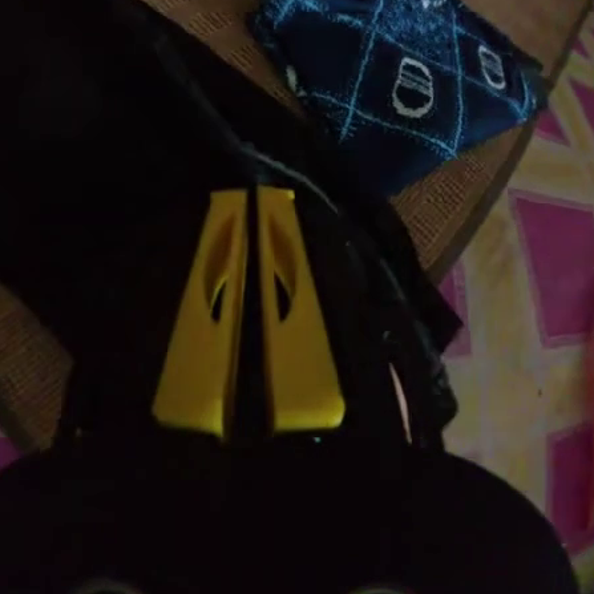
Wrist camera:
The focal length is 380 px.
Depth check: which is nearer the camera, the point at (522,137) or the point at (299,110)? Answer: The point at (299,110), by the look of it.
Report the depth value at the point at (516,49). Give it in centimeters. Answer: The point at (516,49) sits about 48.2 centimeters away.
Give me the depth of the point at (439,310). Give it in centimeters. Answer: 36.3 centimeters from the camera.
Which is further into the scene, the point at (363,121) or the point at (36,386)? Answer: Looks like the point at (363,121).
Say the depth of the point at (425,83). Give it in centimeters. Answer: 39.2 centimeters or so.
